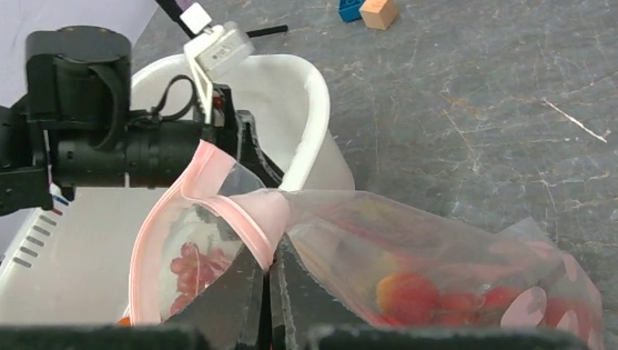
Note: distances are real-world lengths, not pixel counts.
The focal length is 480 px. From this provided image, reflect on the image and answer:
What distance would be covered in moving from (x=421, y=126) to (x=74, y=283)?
0.40 meters

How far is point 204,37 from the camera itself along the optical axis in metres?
0.35

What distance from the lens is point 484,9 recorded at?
1.781ft

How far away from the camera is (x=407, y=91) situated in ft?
1.74

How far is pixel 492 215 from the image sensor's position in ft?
1.38

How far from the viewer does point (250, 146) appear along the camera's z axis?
350 millimetres

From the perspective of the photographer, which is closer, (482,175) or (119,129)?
(119,129)

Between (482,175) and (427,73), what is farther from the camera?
(427,73)

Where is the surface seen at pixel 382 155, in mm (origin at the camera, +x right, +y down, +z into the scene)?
(74, -20, 502)

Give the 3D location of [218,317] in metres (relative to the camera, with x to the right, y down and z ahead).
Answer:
(-0.016, 0.024, 0.081)

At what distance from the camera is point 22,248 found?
450mm

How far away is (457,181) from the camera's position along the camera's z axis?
449 mm

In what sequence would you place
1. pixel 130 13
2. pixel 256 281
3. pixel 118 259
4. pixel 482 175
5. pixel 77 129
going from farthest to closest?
pixel 130 13
pixel 118 259
pixel 482 175
pixel 77 129
pixel 256 281

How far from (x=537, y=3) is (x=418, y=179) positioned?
0.23 metres

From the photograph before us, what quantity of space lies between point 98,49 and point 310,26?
410 millimetres

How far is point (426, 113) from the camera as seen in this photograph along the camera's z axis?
0.50m

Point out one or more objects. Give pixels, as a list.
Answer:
- pale pink zipper strip (173, 192)
- clear plastic zip-top bag (470, 252)

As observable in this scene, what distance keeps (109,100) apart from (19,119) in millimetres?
70
